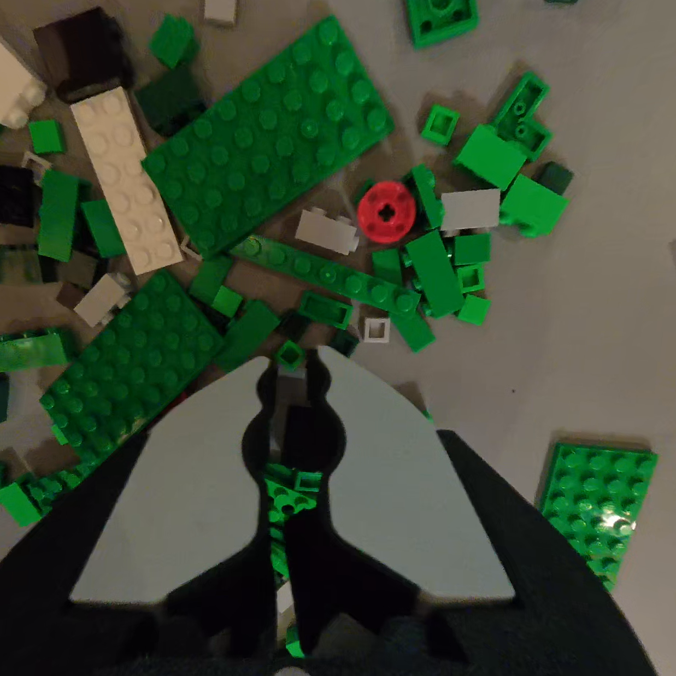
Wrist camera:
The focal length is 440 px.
Please tell me the depth of the small grey brick located at (294,387) as seen from the camera. Round it. Spell it out. Answer: fifteen centimetres
What's the distance to the point at (665,269) from the camera position? Round it. Spell it out. Answer: fourteen centimetres
Estimate the camera's range to the point at (658,36). Round it. Spell it out. Answer: thirteen centimetres
